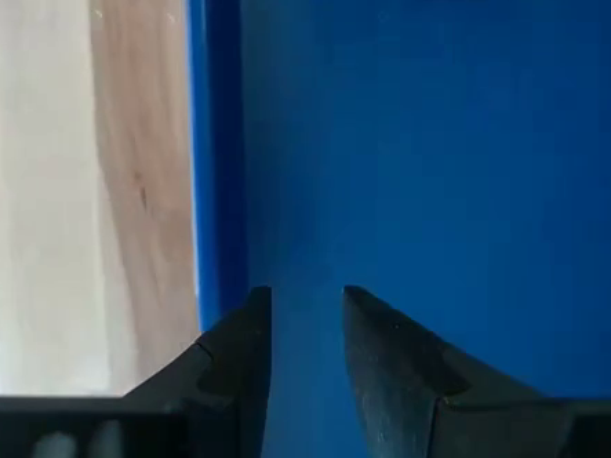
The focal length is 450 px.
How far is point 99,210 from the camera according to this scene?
0.208m

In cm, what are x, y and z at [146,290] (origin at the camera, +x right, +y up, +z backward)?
(-7.9, -3.0, -21.6)

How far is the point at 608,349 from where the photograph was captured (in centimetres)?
25.6

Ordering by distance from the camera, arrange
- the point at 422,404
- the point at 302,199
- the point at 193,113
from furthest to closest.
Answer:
the point at 302,199 > the point at 193,113 > the point at 422,404

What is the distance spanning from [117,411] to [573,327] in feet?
0.891

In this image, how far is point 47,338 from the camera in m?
0.212

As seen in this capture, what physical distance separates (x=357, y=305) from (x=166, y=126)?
5.99 inches

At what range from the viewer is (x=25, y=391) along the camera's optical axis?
21.3 centimetres

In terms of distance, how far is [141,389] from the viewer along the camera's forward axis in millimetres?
60

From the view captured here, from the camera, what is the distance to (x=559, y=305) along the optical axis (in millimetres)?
248

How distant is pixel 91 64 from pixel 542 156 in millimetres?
227

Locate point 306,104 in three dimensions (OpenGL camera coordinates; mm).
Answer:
(0, 60, -217)

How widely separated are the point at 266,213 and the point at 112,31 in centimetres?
11.1

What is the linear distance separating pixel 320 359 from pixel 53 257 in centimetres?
14.3

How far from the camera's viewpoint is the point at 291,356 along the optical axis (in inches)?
9.03

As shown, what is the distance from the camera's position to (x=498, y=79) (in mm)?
229

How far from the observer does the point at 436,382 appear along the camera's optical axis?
2.53 inches

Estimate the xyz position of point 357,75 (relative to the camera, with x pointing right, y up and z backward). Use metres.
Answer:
(0.025, 0.074, -0.219)

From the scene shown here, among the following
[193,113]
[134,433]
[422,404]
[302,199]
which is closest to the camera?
[134,433]

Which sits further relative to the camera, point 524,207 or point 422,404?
point 524,207

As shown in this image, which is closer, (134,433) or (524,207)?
(134,433)

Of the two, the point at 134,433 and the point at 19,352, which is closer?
the point at 134,433

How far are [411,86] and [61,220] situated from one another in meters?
0.182
